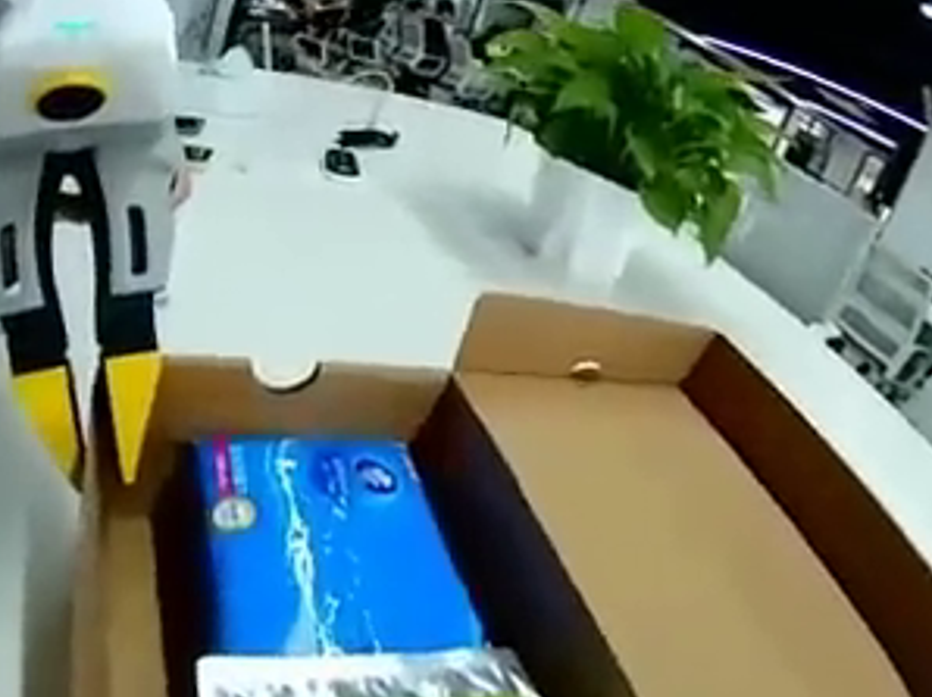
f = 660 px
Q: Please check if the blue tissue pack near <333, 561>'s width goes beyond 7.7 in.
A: No
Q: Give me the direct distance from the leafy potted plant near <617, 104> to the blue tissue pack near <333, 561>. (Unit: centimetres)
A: Close to 59.8 cm.
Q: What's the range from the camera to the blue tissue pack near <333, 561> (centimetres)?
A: That's 23.1 cm.
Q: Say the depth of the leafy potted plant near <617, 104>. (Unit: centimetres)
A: Around 60.3 cm.
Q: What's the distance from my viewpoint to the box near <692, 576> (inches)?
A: Looks like 9.1 in.
